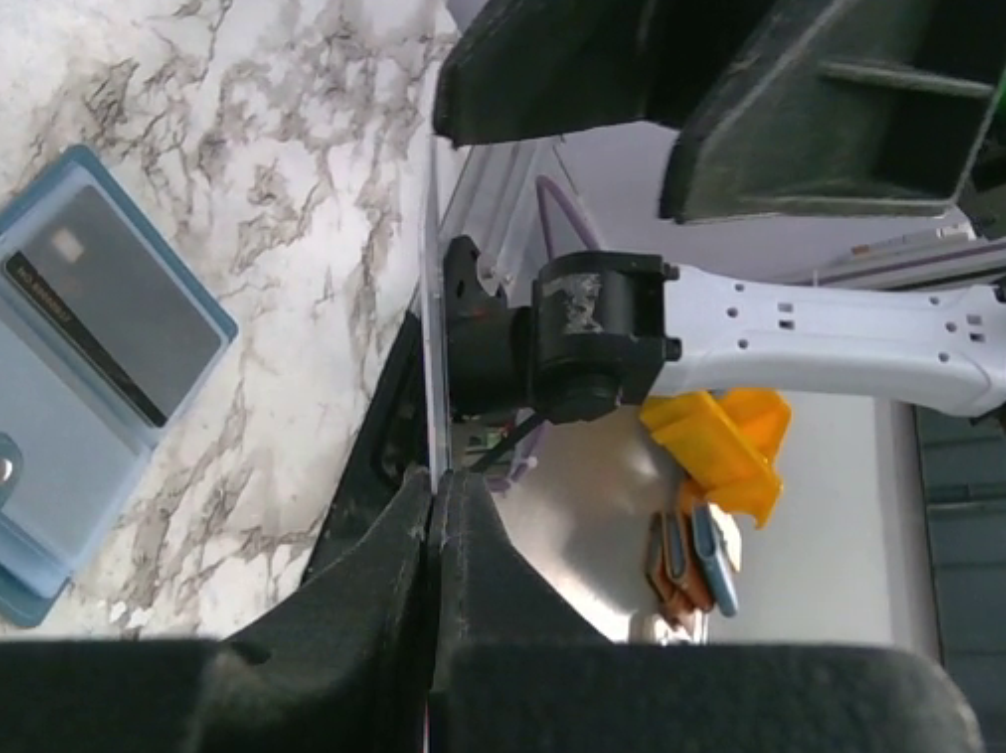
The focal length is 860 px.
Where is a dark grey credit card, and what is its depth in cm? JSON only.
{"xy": [90, 273], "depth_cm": 32.6}
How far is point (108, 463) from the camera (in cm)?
31.9
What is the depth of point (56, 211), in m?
0.318
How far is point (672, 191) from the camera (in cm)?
12.3
